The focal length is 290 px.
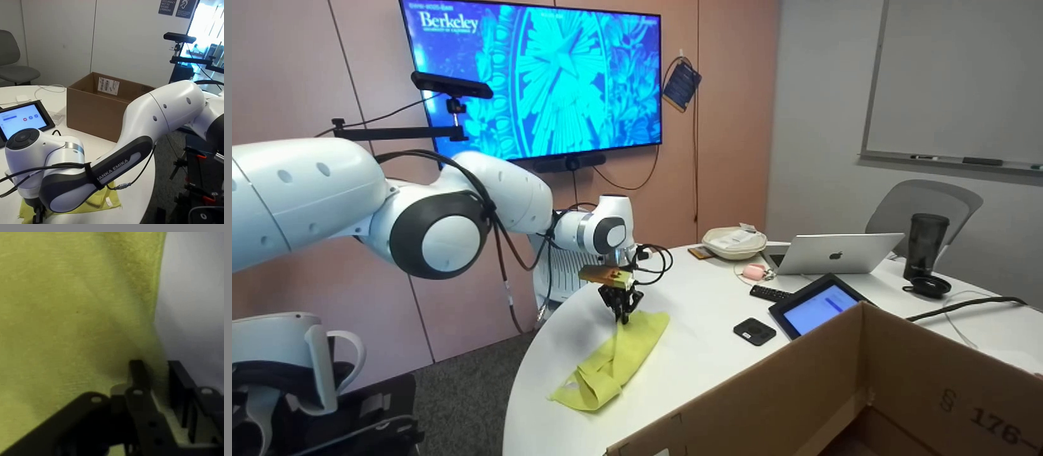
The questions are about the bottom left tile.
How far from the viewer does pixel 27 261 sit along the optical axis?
15.9cm

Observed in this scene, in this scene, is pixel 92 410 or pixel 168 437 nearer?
pixel 168 437

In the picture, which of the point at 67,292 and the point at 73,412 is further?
the point at 67,292

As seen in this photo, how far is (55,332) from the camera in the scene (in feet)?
0.562

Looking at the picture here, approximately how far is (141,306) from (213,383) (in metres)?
0.072

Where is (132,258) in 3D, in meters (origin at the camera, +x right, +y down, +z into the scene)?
(0.011, -0.048, 0.161)

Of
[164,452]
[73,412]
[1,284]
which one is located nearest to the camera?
[164,452]

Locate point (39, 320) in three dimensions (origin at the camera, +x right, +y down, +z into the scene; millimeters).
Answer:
(-43, -14, 169)

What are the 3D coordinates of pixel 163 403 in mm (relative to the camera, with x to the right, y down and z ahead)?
(30, 35, 173)

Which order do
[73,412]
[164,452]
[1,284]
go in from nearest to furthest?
[164,452], [73,412], [1,284]

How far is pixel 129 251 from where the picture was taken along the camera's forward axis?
0.160m

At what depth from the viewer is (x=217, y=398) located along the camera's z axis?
0.125m

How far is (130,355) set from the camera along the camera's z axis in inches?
6.73

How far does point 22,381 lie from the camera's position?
18.0 cm

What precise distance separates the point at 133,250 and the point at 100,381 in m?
0.078

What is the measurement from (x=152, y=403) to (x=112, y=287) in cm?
7.2

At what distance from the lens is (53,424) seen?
0.104m

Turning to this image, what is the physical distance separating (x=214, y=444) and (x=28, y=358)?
116mm

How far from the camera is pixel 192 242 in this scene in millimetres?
165

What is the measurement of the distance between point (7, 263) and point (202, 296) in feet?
0.374

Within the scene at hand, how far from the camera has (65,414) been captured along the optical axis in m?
0.110

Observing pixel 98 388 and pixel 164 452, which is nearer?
pixel 164 452
